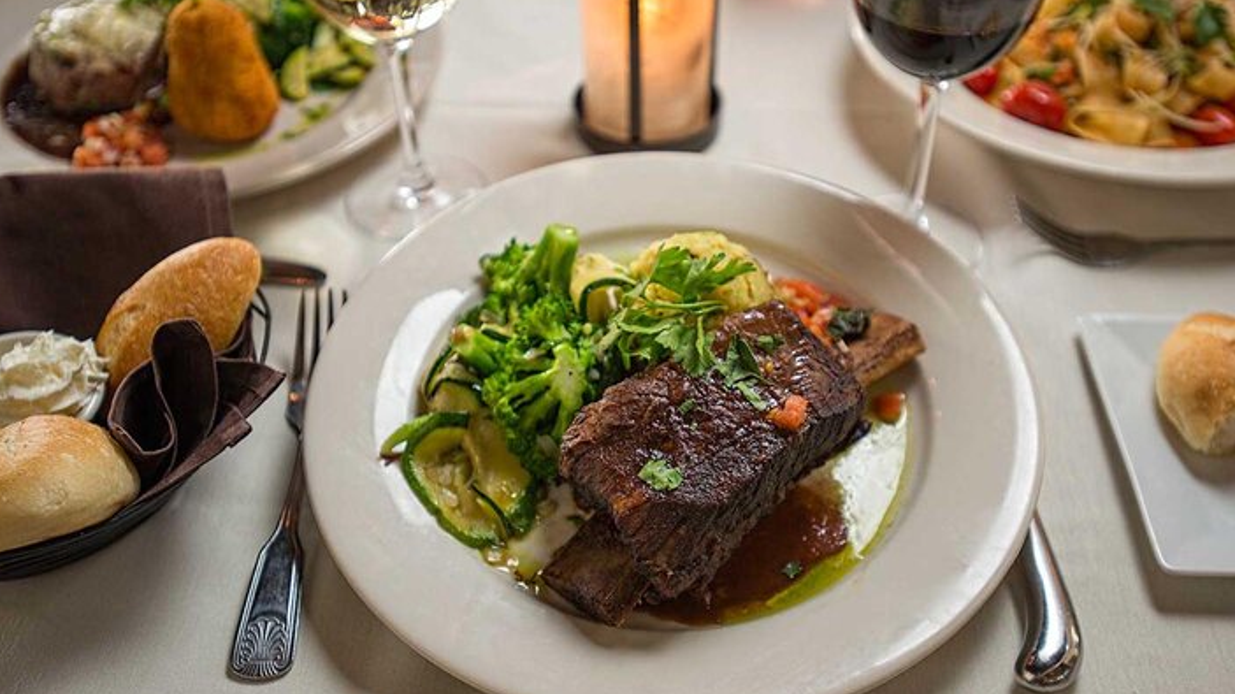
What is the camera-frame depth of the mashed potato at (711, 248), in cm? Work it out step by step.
Opposite edges: (644, 248), (774, 297)
Physical size across the view ≈ 6.7 cm
Size in the image = √((774 - 644)² + (297 - 248)²) = 139 px
Focal length ≈ 1290 px
Depth = focal length · physical size / size in the image = 1290 · 6.7 / 139 = 62.2 cm
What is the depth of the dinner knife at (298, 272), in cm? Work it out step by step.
Opposite edges: (262, 270), (327, 276)
Physical size across the view ≈ 3.3 cm
Size in the image = √((327 - 262)² + (276 - 270)²) = 65 px
Depth = focal length · physical size / size in the image = 1290 · 3.3 / 65 = 65.5 cm
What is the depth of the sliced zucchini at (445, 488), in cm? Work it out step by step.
Opposite edges: (430, 413), (474, 547)
Physical size across the view ≈ 6.1 cm
Size in the image = √((474 - 430)² + (547 - 413)²) = 141 px
Depth = focal length · physical size / size in the image = 1290 · 6.1 / 141 = 55.8 cm
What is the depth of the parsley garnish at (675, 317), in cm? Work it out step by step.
Opposite edges: (683, 246), (626, 373)
Physical size across the view ≈ 6.2 cm
Size in the image = √((683 - 626)² + (373 - 246)²) = 139 px
Depth = focal length · physical size / size in the image = 1290 · 6.2 / 139 = 57.5 cm
